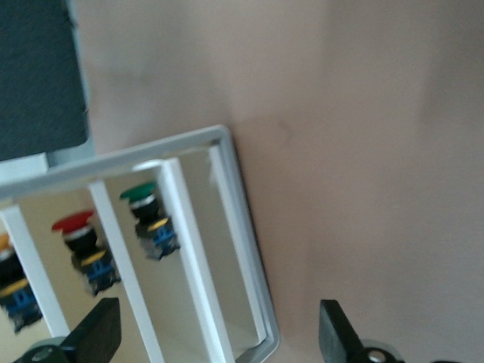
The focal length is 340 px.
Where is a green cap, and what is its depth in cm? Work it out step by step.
Location: (142, 191)
Endpoints: (122, 199), (154, 186)
Apparent size = √((154 − 122)² + (199 − 186)²) = 35 px
True size ≈ 3.5 cm
Depth = focal length × true size ÷ apparent size = 340 × 3.5 ÷ 35 = 34.0 cm
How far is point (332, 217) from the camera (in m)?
0.314
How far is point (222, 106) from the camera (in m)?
0.382
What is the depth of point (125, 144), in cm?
60.1
